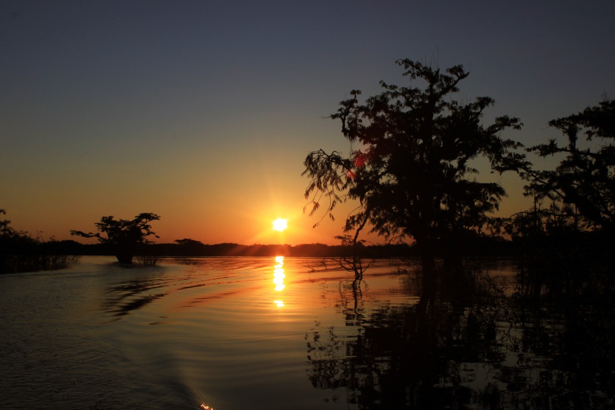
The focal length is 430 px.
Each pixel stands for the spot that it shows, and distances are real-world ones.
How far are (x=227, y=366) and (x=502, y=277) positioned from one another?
24005 millimetres

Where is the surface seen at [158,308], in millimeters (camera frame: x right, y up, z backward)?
(-5803, -4028, -16688)

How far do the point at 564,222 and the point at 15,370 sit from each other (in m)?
15.8

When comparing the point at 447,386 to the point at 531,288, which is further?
the point at 531,288

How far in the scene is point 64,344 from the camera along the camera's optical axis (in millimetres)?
9820

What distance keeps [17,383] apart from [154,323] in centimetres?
635

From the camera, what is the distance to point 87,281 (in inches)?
1102

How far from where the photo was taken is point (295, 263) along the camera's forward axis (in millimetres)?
66938

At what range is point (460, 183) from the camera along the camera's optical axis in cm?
2631

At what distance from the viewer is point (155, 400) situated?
6.16 metres

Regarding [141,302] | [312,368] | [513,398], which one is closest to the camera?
[513,398]

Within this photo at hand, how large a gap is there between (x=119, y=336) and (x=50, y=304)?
7.61 meters

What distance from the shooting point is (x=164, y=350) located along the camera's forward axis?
951cm

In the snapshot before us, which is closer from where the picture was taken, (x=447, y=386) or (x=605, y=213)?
(x=447, y=386)

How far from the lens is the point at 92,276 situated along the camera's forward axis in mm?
32250

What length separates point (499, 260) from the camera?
182ft

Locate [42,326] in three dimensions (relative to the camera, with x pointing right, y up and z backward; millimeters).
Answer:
(-7344, -3376, -11914)

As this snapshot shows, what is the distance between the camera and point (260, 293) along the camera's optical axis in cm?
2162

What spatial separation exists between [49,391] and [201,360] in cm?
273

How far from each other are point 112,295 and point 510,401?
1939 centimetres

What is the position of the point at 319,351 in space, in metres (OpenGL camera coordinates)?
(0.25, -3.01, -8.80)

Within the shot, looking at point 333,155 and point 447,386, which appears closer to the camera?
point 447,386

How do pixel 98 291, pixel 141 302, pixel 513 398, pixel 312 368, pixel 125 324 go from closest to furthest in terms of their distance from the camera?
1. pixel 513 398
2. pixel 312 368
3. pixel 125 324
4. pixel 141 302
5. pixel 98 291
